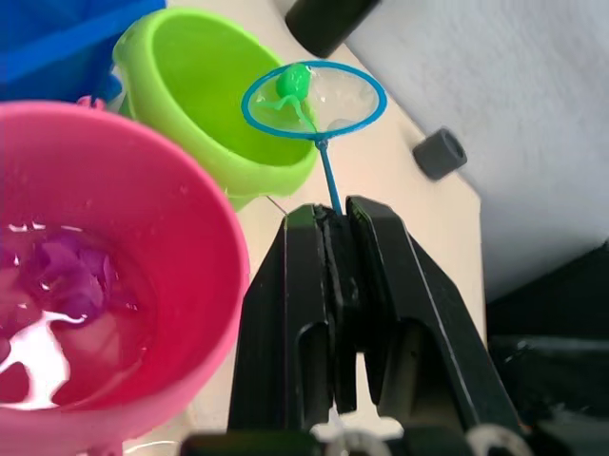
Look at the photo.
I'm trying to tell which is farther from the camera, the surface at 442,314 or the green fish at 290,80. Reply in plain English. -> Seen from the camera, of the surface at 442,314 and the green fish at 290,80 the further one is the green fish at 290,80.
Can you tell how far the surface at 474,71 is from the camera? Reply in plain English. -> The surface at 474,71 is at a depth of 56.8 centimetres.
Along the viewing direction, how far away is the surface at 585,186? Reply in plain English. -> Seen from the camera, the surface at 585,186 lies at a depth of 62.1 centimetres.
In this picture, how far from the camera is the surface at 304,154? Reply in plain English. -> The camera sees the surface at 304,154 at a depth of 21.7 centimetres.
In the actual world, the surface at 38,171 is how far from the green fish at 290,80? Reply in plain English. -> The distance of the surface at 38,171 from the green fish at 290,80 is about 12.1 centimetres.
Any idea how far the surface at 304,154 is from the surface at 585,186? Reply in plain English. -> Going straight from the surface at 304,154 to the surface at 585,186 covers 62.2 centimetres.
Tell me the distance from the viewpoint to the surface at 554,159. Reply in plain English. -> Seen from the camera, the surface at 554,159 lies at a depth of 60.8 centimetres.
So how far away from us is the surface at 11,282 in this picture? Reply in plain English. -> The surface at 11,282 is at a depth of 16.3 centimetres.
